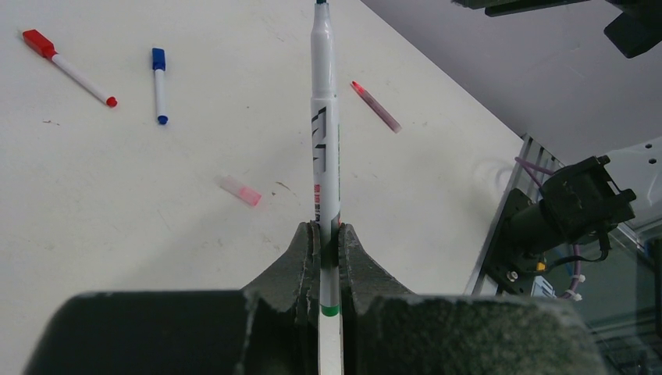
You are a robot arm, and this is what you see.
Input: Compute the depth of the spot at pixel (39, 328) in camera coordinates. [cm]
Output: 21.8
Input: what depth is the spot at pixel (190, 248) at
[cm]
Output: 28.7
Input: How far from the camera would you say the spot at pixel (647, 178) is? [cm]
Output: 35.6
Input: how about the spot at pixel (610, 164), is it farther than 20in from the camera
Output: no
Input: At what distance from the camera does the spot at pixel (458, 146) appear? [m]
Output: 0.559
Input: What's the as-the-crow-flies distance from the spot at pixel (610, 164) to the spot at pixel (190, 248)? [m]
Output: 0.452
